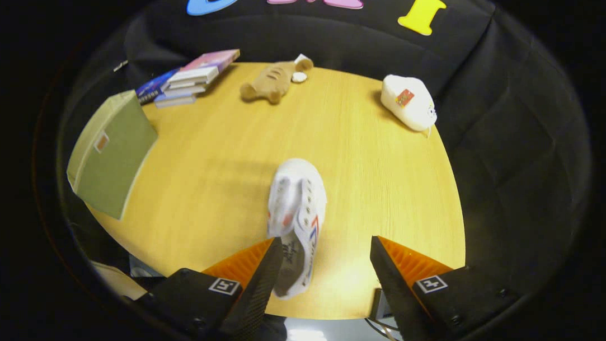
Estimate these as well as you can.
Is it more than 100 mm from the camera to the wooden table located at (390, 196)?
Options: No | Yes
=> Yes
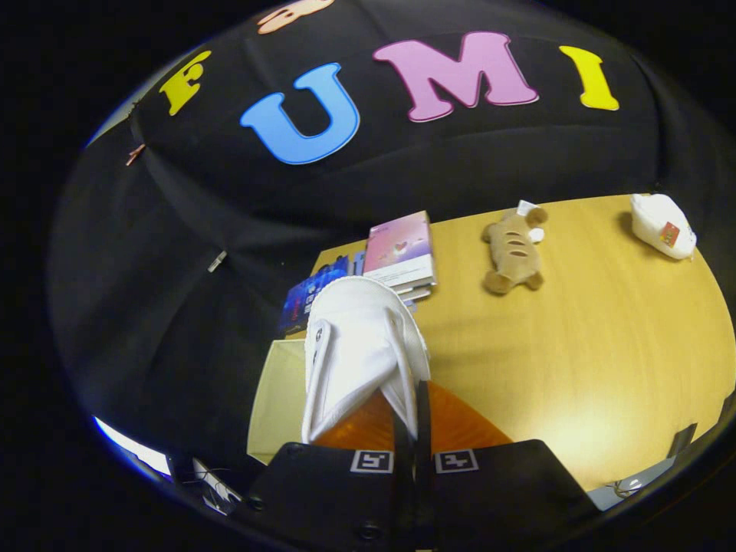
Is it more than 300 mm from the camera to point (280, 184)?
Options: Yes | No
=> Yes
